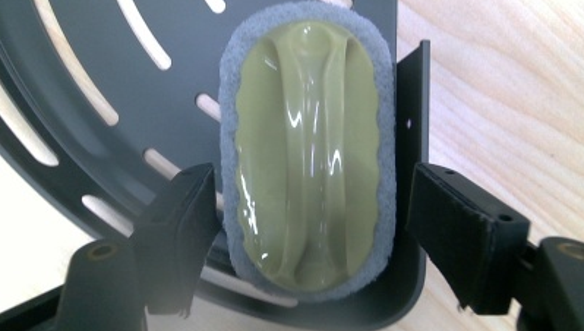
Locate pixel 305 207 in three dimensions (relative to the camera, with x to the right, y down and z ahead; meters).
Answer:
(0.005, 0.017, 0.133)

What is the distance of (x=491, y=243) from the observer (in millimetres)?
68

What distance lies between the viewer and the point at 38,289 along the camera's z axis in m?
0.17

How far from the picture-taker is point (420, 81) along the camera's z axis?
134 mm

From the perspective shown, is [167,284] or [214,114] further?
[214,114]

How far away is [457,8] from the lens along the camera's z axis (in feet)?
0.54

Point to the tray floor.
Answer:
(85, 49)

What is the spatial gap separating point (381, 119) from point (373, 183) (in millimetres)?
29

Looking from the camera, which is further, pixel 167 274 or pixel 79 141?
pixel 79 141

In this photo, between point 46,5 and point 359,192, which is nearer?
point 359,192

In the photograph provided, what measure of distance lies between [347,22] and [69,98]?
0.483 feet

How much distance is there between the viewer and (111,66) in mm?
165

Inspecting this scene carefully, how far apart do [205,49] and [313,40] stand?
0.262 ft

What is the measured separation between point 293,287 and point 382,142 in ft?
0.25

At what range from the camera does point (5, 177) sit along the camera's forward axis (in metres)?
0.17

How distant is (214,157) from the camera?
0.554 feet

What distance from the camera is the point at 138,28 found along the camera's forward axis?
6.46 inches

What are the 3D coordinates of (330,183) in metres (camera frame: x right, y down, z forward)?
(0.016, 0.008, 0.133)
